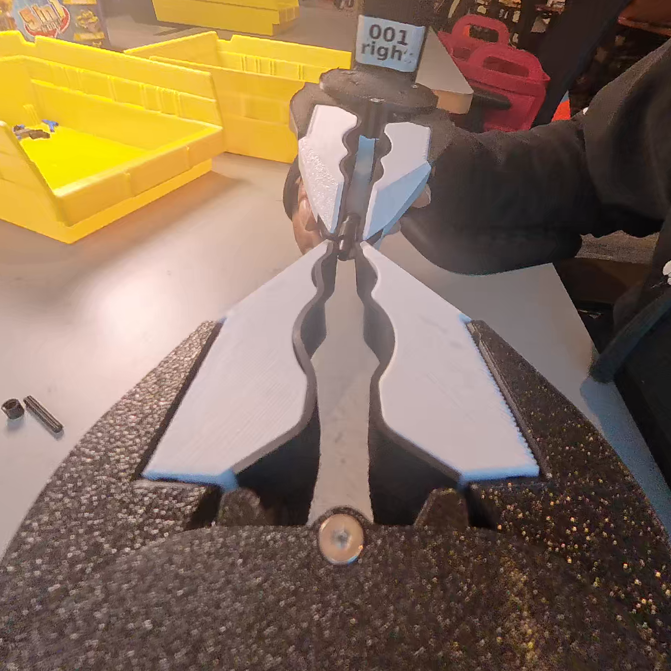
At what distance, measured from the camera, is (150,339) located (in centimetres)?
26.9

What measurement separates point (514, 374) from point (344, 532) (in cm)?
4.8

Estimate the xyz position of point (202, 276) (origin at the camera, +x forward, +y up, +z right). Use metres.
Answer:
(0.318, 0.050, -0.106)

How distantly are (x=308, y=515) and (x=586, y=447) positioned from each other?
15.5 cm

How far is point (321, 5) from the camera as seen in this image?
2297 millimetres

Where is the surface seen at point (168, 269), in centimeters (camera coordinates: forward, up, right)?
(32.1, 5.6, -13.3)

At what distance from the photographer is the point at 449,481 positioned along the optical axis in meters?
0.07

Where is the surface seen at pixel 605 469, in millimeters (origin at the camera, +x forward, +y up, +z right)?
(66, -21, 44)

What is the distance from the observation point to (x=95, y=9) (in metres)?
0.52

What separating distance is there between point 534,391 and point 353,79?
8.87 inches

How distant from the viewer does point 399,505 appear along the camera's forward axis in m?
0.20

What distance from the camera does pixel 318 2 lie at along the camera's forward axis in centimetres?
233.7

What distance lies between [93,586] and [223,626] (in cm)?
1.8

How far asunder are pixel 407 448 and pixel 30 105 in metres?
0.65

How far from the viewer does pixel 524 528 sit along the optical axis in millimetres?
60

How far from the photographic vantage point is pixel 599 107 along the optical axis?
1.037 ft

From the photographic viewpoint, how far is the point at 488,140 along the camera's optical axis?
331 millimetres
